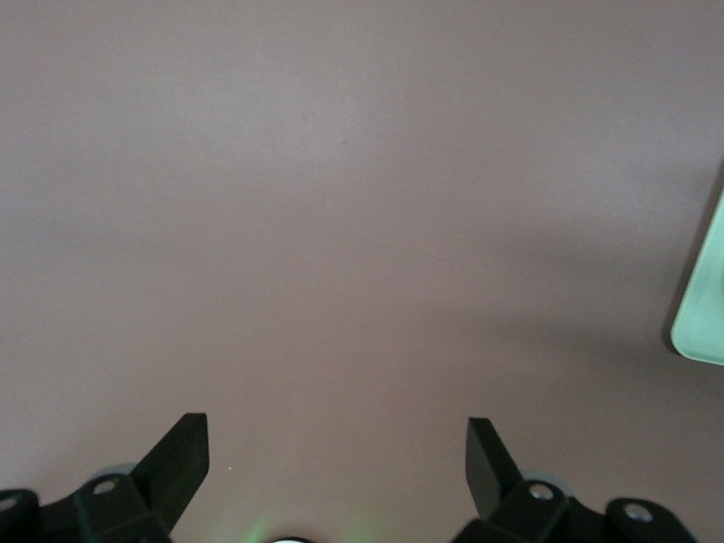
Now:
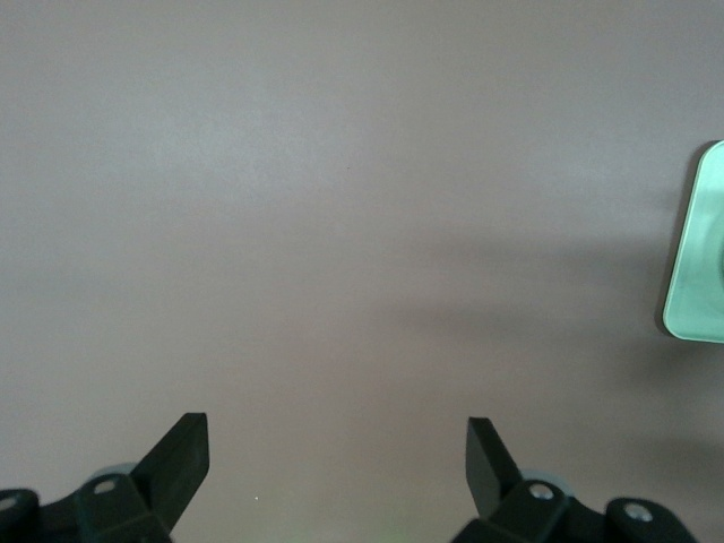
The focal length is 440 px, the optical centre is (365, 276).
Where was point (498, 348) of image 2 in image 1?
[487, 346]
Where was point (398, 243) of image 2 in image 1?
[391, 226]
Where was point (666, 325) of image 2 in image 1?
[674, 341]
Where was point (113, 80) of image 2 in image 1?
[114, 34]
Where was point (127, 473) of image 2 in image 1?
on the gripper
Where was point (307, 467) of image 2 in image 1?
[281, 445]
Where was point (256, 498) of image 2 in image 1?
[229, 468]
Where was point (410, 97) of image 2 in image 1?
[415, 71]
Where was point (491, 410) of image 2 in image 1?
[474, 409]
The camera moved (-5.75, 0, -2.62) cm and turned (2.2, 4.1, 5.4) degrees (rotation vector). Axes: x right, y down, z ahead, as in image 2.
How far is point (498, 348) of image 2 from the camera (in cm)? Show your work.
Match in image 1: (487, 346)
Lens distortion: small
Corrected for the turn = (487, 346) rotated by (-2.2, -4.1, -5.4) degrees = (461, 352)
Parallax in x = 461 − 498 = -37 px
Pixels from centre = 461 − 365 = 96 px
Depth = (focal length × move right − pixels from centre × move ahead) ÷ parallax = (440 × (-5.75) − 96 × (-2.62)) ÷ (-37) = (-2530 − (-251.52)) ÷ (-37) = -2278.48 ÷ (-37) = 61.6 cm
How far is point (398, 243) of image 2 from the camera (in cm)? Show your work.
Match in image 1: (391, 226)
Lens distortion: small
Corrected for the turn = (391, 226) rotated by (-2.2, -4.1, -5.4) degrees = (355, 242)
Parallax in x = 355 − 398 = -43 px
Pixels from centre = 355 − 365 = -10 px
Depth = (focal length × move right − pixels from centre × move ahead) ÷ parallax = (440 × (-5.75) − (-10) × (-2.62)) ÷ (-43) = (-2530 − 26.2) ÷ (-43) = -2556.2 ÷ (-43) = 59.4 cm
